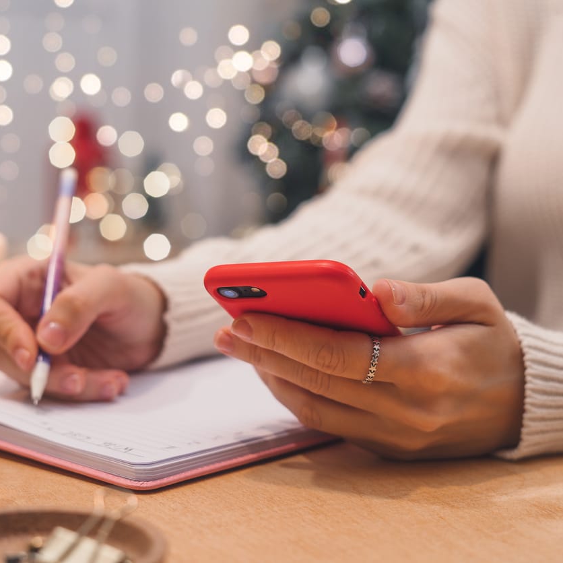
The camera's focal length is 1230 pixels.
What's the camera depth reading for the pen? 64.8 centimetres
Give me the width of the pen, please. 0.7 centimetres
